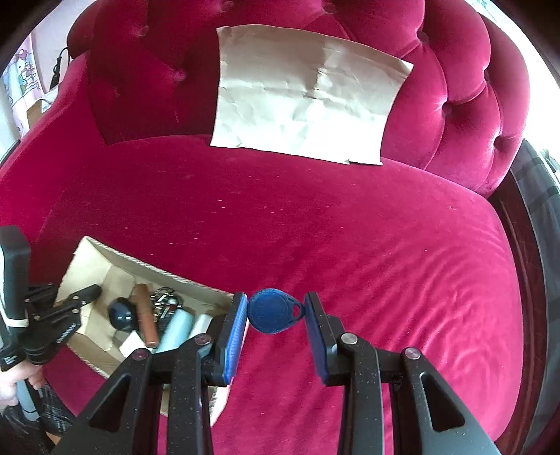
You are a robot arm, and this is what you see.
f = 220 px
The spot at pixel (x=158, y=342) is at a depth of 17.2 cm.
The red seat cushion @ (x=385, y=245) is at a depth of 26.2 cm.
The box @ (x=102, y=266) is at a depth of 21.1 cm.
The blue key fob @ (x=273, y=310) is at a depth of 11.5 cm.
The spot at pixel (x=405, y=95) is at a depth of 26.3 cm.
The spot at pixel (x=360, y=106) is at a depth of 30.3 cm.
